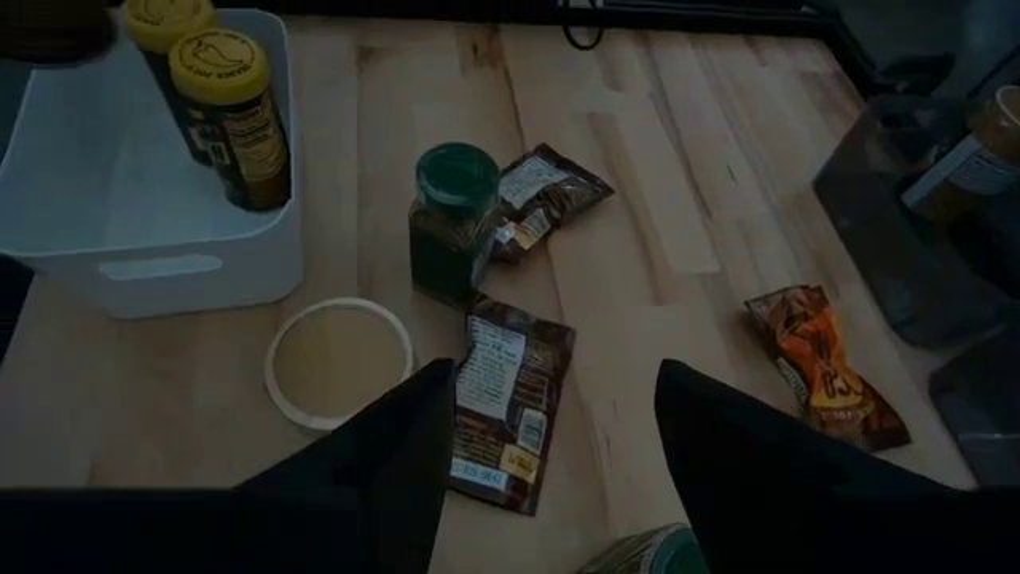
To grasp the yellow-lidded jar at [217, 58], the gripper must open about 0.04 meters.
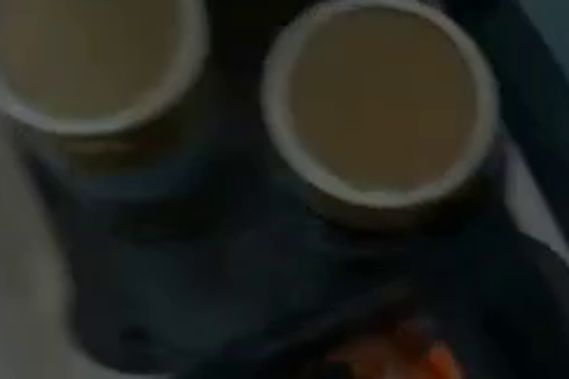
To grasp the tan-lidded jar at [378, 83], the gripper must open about 0.06 meters.
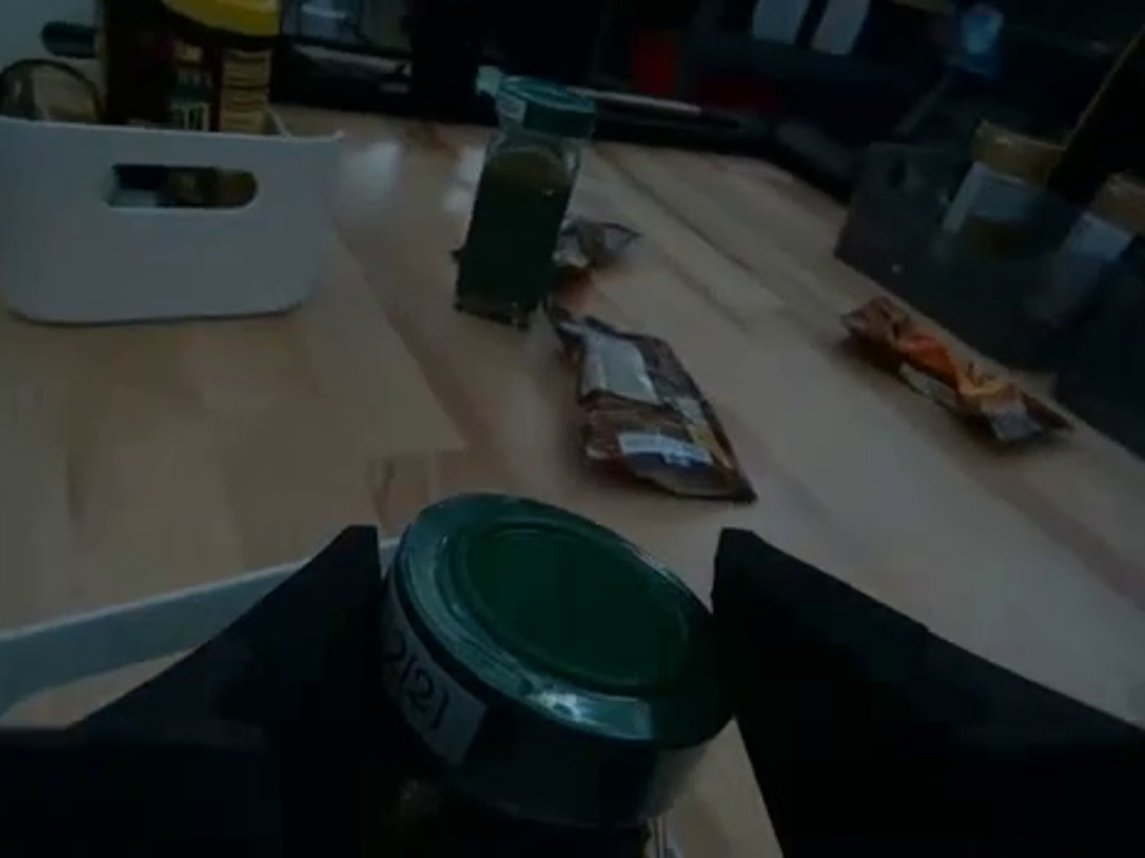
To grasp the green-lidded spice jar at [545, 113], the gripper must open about 0.04 meters.
